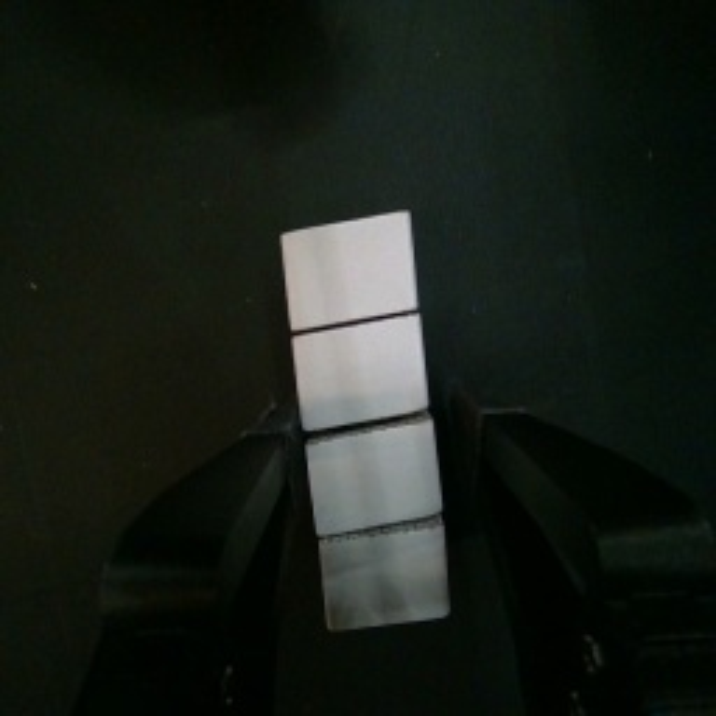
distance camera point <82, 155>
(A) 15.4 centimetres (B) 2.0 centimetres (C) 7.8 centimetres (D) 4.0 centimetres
A

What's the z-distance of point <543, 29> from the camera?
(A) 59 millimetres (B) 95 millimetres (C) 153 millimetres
C

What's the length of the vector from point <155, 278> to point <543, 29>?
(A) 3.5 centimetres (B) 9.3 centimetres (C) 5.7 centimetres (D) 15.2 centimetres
D

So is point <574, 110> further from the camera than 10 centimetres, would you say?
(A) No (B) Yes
B

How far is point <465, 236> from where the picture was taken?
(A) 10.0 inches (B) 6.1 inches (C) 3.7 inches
B

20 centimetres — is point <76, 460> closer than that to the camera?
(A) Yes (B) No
A

